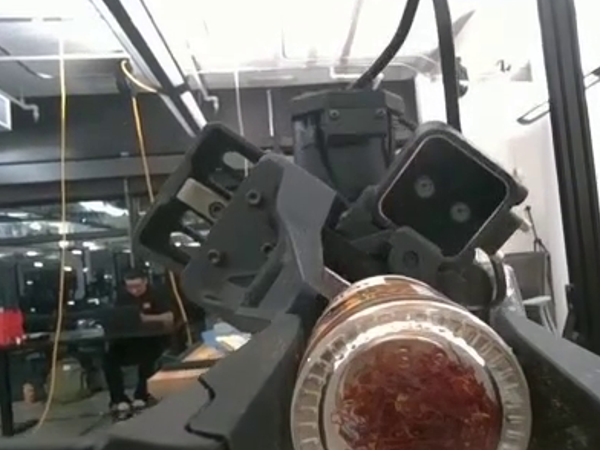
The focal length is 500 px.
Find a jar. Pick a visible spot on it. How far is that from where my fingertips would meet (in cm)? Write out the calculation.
Where the fingertips would meet: at (405, 337), depth ≈ 11.0 cm
Jar: at (412, 394), depth ≈ 8.0 cm
Forward = object depth − fingertip depth = 8.0 − 11.0 = -3.0 cm
Right of the fingertips ≈ -0.2 cm
Down from the fingertips ≈ 0.4 cm
Total distance = √(forward² + right² + down²) = √((-3.0)² + (-0.2)² + 0.4²) = 3.0 cm
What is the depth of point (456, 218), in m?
0.209
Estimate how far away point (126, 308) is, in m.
3.846
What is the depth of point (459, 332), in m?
0.081
